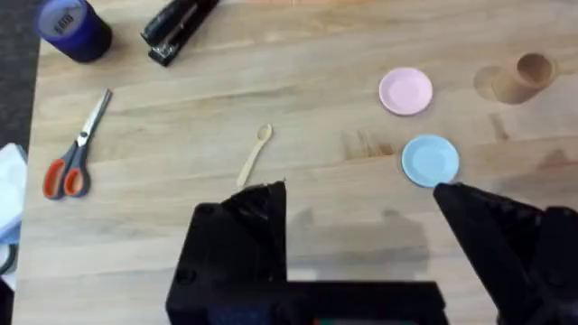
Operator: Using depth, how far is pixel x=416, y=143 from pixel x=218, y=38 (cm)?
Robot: 38.3
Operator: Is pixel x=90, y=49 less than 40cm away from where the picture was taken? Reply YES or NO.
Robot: NO
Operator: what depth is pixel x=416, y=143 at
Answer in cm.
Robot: 48.8
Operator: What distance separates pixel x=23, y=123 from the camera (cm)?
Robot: 165.1
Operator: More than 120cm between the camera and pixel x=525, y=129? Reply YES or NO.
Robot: NO
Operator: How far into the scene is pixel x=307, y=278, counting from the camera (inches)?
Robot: 18.6
